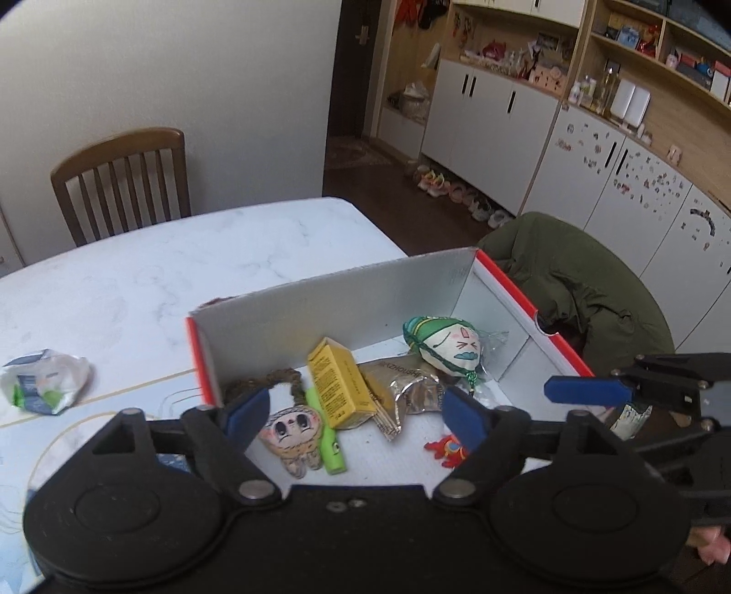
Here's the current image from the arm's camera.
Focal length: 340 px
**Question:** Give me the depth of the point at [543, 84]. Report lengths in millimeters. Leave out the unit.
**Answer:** 1472

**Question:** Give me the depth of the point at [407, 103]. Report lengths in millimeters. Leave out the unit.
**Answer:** 2354

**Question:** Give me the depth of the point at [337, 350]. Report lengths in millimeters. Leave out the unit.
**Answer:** 309

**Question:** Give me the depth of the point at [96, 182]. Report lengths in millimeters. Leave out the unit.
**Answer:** 760

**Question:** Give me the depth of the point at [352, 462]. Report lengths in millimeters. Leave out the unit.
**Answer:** 274

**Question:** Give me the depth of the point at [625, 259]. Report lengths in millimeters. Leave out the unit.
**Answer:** 1310

